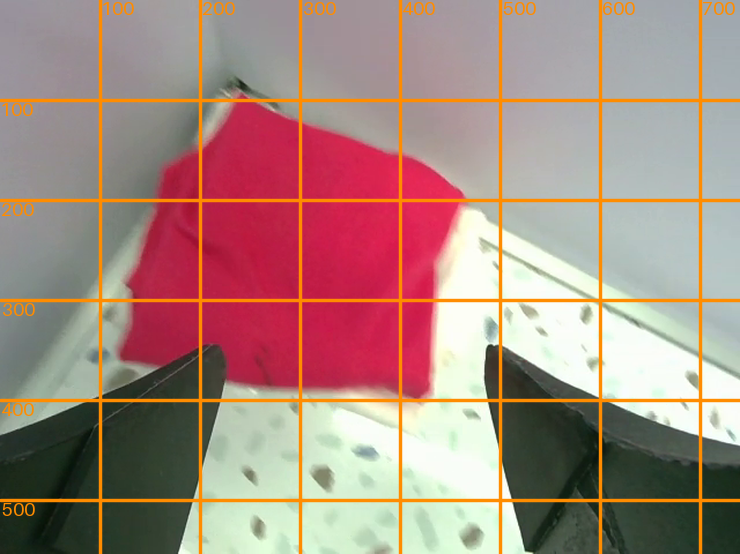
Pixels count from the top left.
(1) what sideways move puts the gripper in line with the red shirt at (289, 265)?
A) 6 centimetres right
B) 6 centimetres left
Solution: B
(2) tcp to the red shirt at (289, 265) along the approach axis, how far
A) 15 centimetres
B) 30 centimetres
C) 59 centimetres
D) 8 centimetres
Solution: A
